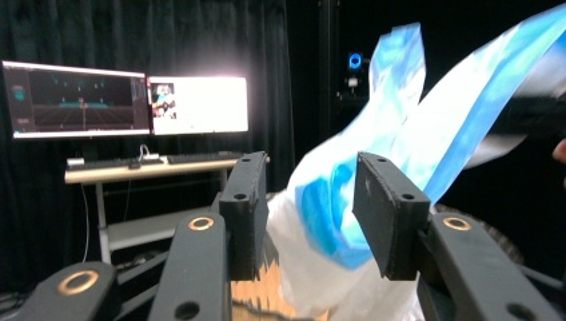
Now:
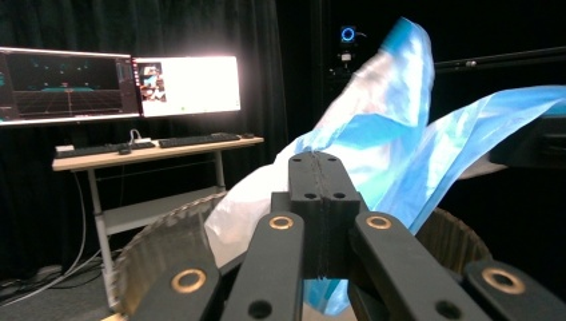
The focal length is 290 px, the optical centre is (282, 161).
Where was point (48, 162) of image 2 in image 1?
[59, 174]
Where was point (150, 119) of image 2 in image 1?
[159, 136]
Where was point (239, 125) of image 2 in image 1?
[245, 145]
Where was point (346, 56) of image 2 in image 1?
[353, 82]
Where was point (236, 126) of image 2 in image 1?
[243, 146]
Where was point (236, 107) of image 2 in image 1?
[244, 128]
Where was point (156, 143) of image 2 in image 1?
[165, 160]
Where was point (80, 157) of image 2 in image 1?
[91, 170]
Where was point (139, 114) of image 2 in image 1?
[149, 131]
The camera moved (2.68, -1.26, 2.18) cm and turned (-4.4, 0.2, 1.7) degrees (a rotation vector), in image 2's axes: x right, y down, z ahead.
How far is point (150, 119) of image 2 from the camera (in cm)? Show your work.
Match in image 1: (159, 136)
Lens distortion: small
Corrected for the turn = (159, 136) rotated by (4.4, -0.2, -1.7) degrees = (156, 117)
Disparity in x = 156 − 150 = 6 px, too small to triangulate
Depth by eye ≈ 176.7 cm
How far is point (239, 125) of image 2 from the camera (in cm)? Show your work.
Match in image 1: (245, 145)
Lens distortion: small
Corrected for the turn = (245, 145) rotated by (4.4, -0.2, -1.7) degrees = (243, 124)
Disparity in x = 243 − 239 = 4 px, too small to triangulate
Depth by eye ≈ 221.2 cm
